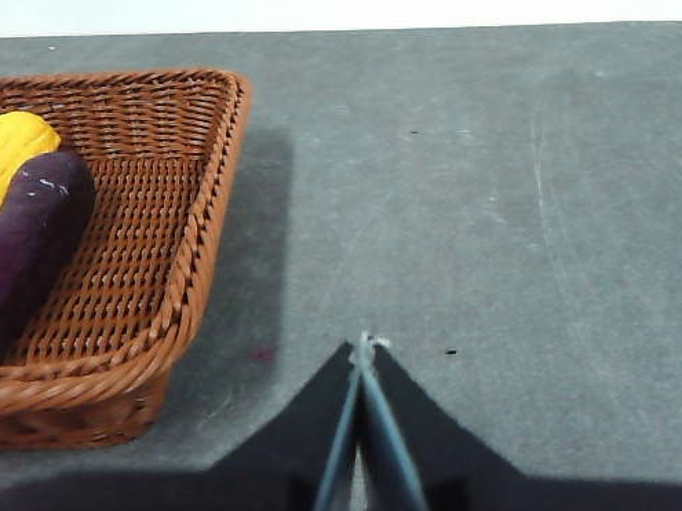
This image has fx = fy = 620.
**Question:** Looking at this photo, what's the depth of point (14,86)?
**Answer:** 41.8 cm

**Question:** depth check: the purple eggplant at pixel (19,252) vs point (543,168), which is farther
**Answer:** Point (543,168)

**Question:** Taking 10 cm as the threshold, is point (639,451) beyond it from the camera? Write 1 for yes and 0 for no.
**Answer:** 1

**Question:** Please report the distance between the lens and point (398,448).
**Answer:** 8.7 cm

